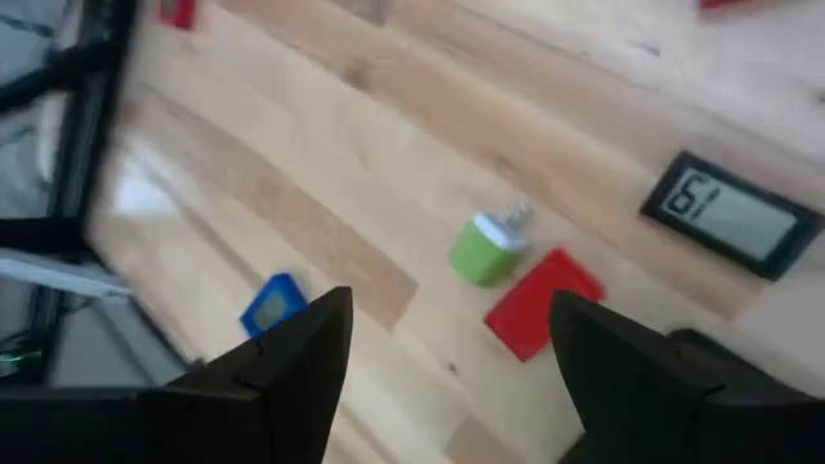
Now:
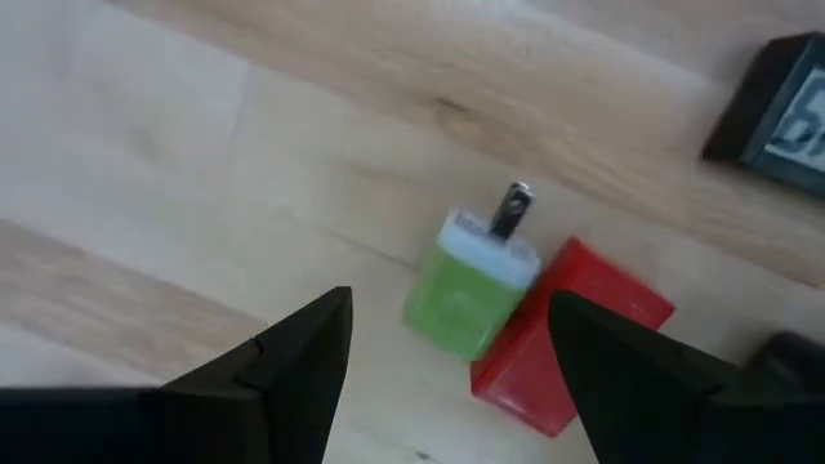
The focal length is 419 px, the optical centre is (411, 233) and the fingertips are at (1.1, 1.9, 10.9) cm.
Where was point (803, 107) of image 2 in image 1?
[685, 189]
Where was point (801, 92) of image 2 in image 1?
[682, 180]
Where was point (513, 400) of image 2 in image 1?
[502, 331]
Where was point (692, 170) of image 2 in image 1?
[633, 219]
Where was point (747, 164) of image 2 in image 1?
[662, 220]
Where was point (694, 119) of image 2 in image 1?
[635, 190]
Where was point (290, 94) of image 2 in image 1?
[430, 145]
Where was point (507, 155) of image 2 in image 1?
[527, 190]
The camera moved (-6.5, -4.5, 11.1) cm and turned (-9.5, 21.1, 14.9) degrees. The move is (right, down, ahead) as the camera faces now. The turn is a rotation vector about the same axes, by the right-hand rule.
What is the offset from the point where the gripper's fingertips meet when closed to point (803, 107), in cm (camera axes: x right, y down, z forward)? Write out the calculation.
Match in image 1: (685, 189)
Lens distortion: small
Corrected for the turn = (685, 189) rotated by (9.5, -21.1, -14.9) degrees = (482, 84)
Parallax in x = 482 - 803 = -321 px
Pixels from centre = 482 - 411 = 71 px
Depth = (focal length · move right - pixels from centre · move ahead) / parallax = (419 · (-6.5) - 71 · 11.1) / (-321) = (-2723.5 - 788.1) / (-321) = -3511.6 / (-321) = 10.9 cm
Right of the camera = (x - centre x) · depth / focal length = (803 - 411) · 10.9 / 419 = 10.2 cm
Down from the camera = (y - centre y) · depth / focal length = (107 - 233) · 10.9 / 419 = -3.3 cm
From the fingertips = (right, down, depth) - fingertips = (10.2, -3.3, 10.9) - (1.1, 1.9, 10.9) = (9.1, -5.2, 0.0) cm
Would the fingertips close on that exact spot? no
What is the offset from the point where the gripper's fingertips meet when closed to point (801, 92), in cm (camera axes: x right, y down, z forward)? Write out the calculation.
Match in image 1: (682, 180)
Lens distortion: small
Corrected for the turn = (682, 180) rotated by (9.5, -21.1, -14.9) degrees = (479, 77)
Parallax in x = 479 - 801 = -322 px
Pixels from centre = 479 - 411 = 68 px
Depth = (focal length · move right - pixels from centre · move ahead) / parallax = (419 · (-6.5) - 68 · 11.1) / (-322) = (-2723.5 - 754.8) / (-322) = -3478.3 / (-322) = 10.8 cm
Right of the camera = (x - centre x) · depth / focal length = (801 - 411) · 10.8 / 419 = 10.1 cm
Down from the camera = (y - centre y) · depth / focal length = (92 - 233) · 10.8 / 419 = -3.6 cm
From the fingertips = (right, down, depth) - fingertips = (10.1, -3.6, 10.8) - (1.1, 1.9, 10.9) = (9.0, -5.5, -0.1) cm
Would the fingertips close on that exact spot? no
